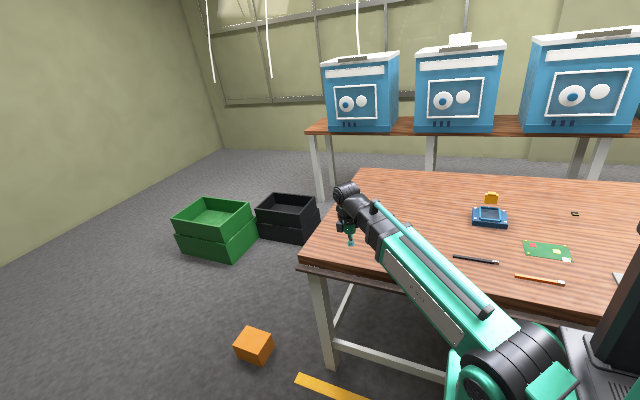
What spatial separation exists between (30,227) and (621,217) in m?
4.641

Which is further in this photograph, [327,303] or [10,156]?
[10,156]

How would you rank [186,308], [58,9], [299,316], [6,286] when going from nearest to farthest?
[299,316] → [186,308] → [6,286] → [58,9]

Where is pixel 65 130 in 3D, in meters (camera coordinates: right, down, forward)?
(-2.820, -0.770, 3.265)

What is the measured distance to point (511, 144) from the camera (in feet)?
11.373

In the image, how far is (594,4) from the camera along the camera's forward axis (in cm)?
260.2

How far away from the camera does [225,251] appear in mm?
2405

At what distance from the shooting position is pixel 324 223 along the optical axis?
141.6 cm

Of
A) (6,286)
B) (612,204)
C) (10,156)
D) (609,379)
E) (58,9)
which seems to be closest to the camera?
(609,379)

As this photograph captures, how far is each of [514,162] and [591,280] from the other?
295.2 centimetres

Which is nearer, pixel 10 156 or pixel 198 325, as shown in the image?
pixel 198 325

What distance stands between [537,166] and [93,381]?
169.81 inches

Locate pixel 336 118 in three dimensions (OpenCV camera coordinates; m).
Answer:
(0.145, -0.715, 2.585)

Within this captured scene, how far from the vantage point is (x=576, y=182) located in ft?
4.743

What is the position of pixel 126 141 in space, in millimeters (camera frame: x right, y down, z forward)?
(-2544, -769, 3873)

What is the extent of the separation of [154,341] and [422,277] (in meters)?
1.979

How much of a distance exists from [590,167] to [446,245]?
5.598 ft

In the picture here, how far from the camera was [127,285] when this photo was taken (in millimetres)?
2427

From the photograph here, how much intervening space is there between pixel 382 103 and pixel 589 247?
1.689 m

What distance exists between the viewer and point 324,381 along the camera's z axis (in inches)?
61.31

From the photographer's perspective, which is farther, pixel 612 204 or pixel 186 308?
pixel 186 308

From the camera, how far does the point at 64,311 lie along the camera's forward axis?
7.408 ft

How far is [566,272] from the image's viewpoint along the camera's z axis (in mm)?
981
